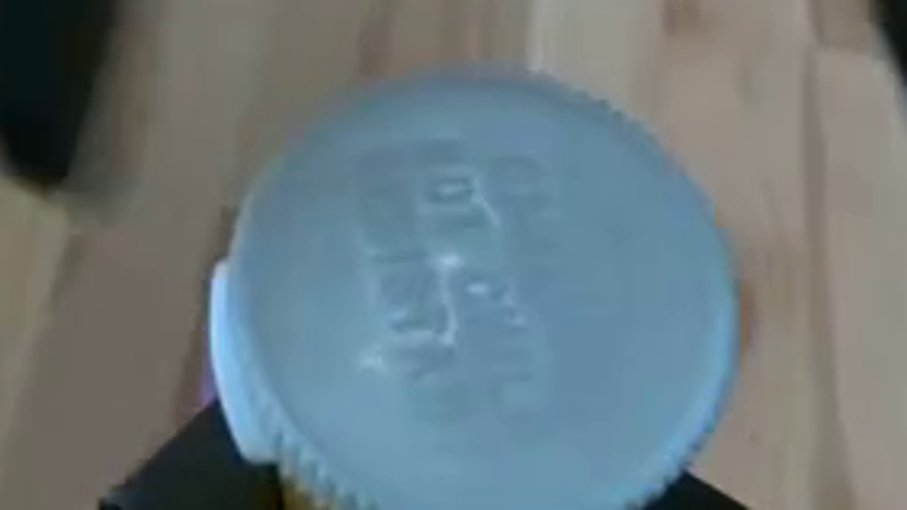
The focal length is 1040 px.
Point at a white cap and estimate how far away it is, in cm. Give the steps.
Position in the image: (479, 293)
Edge pixels: (240, 214), (711, 416)
Apparent span = sqrt((711 - 240)^2 + (416 - 214)^2) = 512 px
True span ≈ 3.5 cm
Distance from the camera = focal length * true span / apparent span = 1040 * 3.5 / 512 = 7.1 cm
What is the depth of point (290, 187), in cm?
7.6
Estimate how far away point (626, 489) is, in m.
0.07
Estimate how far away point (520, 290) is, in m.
0.07
